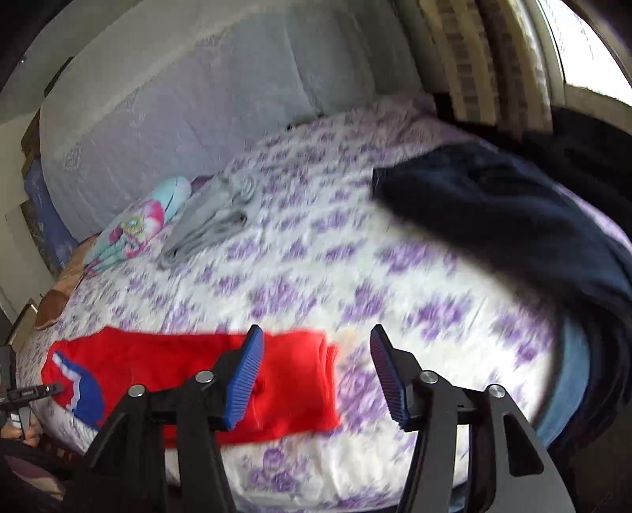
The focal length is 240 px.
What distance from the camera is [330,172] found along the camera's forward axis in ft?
1.969

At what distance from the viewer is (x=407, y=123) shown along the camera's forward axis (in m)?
0.644

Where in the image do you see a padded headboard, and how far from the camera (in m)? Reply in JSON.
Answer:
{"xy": [197, 99], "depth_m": 0.701}

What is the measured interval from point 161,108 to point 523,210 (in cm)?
117.1

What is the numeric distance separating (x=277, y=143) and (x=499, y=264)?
2.573 feet

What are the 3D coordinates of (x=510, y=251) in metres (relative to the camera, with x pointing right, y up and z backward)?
(0.204, 0.018, -0.198)

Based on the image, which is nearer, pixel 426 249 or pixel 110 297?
pixel 426 249

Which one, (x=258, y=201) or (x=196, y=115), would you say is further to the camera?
(x=196, y=115)

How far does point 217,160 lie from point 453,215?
939mm

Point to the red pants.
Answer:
(292, 378)

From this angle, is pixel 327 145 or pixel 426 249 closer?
pixel 426 249

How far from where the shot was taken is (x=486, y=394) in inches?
2.42

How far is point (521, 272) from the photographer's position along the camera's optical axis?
19.2cm

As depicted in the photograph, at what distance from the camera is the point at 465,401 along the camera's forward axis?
0.065 m

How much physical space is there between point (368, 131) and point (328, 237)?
545mm

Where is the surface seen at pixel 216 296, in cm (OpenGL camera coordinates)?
(-14.7, -4.1, -33.2)

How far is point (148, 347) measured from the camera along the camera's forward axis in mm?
258

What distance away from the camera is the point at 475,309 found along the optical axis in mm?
191

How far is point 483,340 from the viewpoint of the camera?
0.166m
